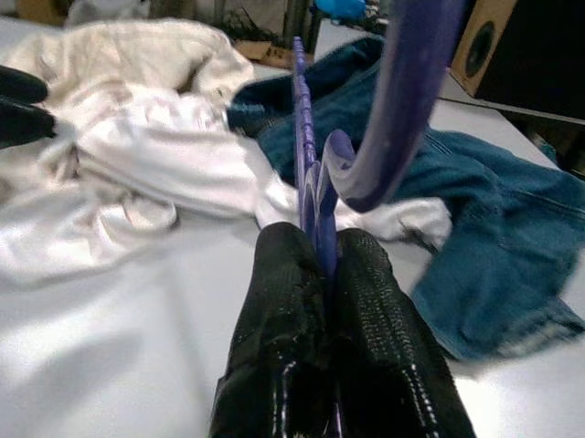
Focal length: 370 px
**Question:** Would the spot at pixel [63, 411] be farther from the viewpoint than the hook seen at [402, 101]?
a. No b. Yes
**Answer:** b. Yes

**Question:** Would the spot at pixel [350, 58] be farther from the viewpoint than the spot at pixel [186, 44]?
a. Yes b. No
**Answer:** b. No

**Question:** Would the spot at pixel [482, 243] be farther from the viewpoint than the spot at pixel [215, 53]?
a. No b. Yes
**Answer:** a. No

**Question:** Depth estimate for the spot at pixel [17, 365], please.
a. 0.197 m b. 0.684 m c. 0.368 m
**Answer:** a. 0.197 m

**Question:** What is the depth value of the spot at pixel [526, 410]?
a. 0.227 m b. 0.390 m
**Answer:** a. 0.227 m

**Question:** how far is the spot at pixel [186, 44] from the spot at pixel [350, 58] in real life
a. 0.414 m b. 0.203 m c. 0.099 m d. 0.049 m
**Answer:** b. 0.203 m

